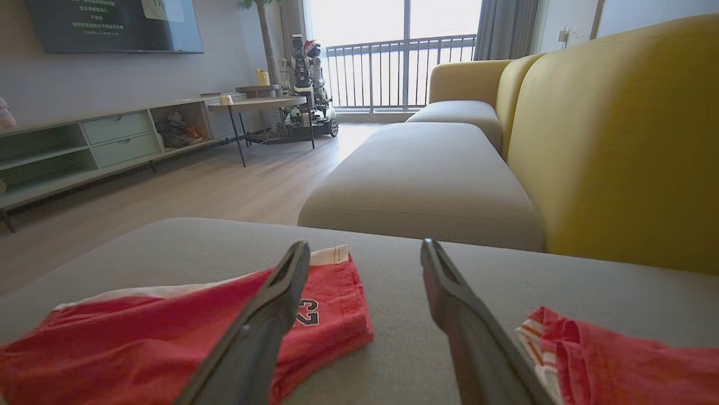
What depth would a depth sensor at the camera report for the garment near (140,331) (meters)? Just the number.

0.236

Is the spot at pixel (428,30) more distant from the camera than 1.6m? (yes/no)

yes

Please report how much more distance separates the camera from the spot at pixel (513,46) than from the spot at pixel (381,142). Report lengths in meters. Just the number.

1.460

